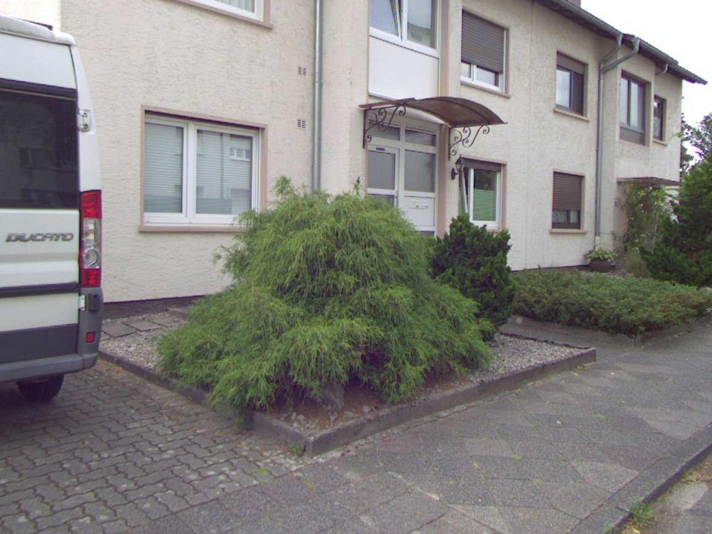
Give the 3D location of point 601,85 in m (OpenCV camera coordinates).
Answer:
(6.33, -4.57, 16.60)

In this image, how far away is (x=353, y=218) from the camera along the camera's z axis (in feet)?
15.2

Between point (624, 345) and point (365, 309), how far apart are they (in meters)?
4.52

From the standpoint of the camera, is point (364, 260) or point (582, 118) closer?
point (364, 260)

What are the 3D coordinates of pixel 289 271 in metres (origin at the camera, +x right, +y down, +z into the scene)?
(-0.49, 0.03, 4.47)

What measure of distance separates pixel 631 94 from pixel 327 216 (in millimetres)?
15369

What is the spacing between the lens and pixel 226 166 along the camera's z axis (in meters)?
8.23

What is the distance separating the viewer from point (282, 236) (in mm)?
4733

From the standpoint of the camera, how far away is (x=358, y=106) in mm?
8794

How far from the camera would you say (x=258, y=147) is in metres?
8.51

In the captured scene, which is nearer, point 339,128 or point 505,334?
point 505,334

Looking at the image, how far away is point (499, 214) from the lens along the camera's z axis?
13397 mm

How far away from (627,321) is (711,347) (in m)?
1.01

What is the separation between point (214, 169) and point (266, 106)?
114 centimetres

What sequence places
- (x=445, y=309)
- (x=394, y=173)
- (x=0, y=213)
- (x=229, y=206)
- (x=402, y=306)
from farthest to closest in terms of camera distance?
(x=394, y=173) → (x=229, y=206) → (x=445, y=309) → (x=402, y=306) → (x=0, y=213)

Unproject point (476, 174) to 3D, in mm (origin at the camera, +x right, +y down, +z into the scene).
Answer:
(2826, -2119, 14928)

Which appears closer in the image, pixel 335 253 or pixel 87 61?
pixel 87 61

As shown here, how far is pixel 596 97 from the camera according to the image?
16378 mm

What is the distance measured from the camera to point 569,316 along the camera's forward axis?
8.36 m

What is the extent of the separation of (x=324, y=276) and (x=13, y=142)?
2226mm

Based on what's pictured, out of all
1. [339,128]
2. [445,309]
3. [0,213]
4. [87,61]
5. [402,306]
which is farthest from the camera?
[339,128]

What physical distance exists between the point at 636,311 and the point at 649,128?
12.2m

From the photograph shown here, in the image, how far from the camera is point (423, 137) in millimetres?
10776
